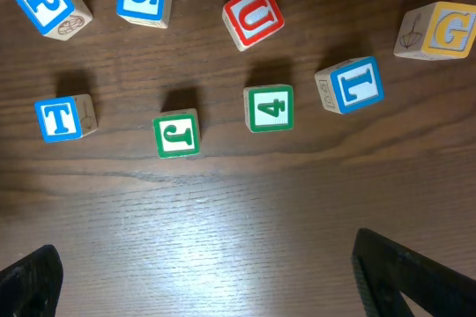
1. Turn this picture upside down. Is the cube at pixel (348, 82) then on the right or left of the block at pixel (64, 114)?
Left.
2. Which side of the block at pixel (64, 114) needs a block so the cube at pixel (348, 82) can't slide sideways into it, left or right, from the camera's view?
Right.
